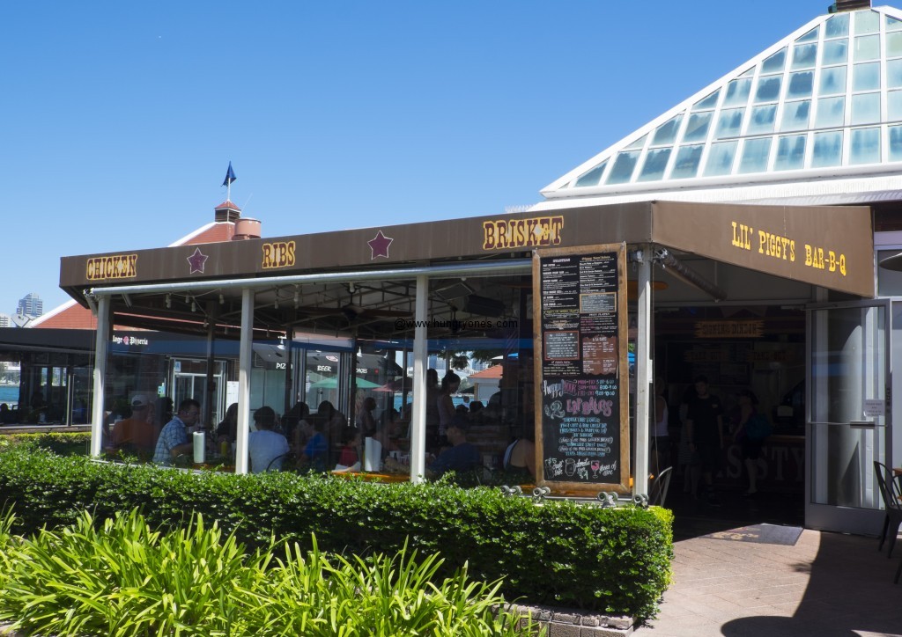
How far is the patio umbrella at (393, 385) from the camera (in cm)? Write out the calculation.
Edges: (373, 389), (412, 389)
Physical size ≈ 38.6 cm
Size in pixels = 412 − 373 = 39 px
Focal length ≈ 820 px
Distance = focal length × physical size / size in pixels = 820 × 38.6 / 39 = 811.6 cm
